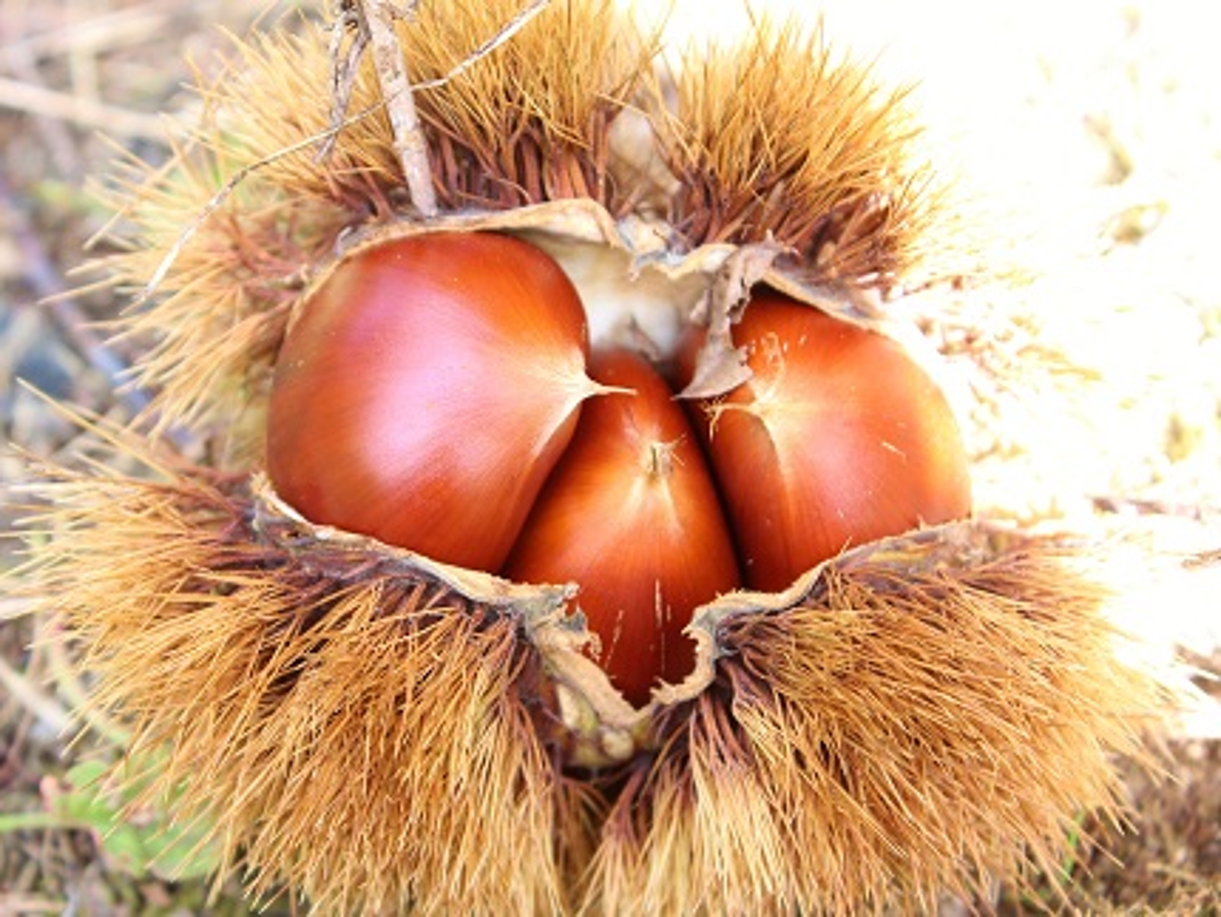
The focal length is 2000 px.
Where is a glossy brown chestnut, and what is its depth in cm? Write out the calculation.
Position in the image: (631, 526)
Edge pixels: (620, 350), (643, 702)
Size in pixels = √((643 - 620)² + (702 - 350)²) = 353 px
True size ≈ 3.1 cm
Depth = focal length · true size / size in pixels = 2000 · 3.1 / 353 = 17.6 cm
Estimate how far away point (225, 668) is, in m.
0.177
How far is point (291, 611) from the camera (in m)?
0.180
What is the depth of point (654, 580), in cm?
17.5
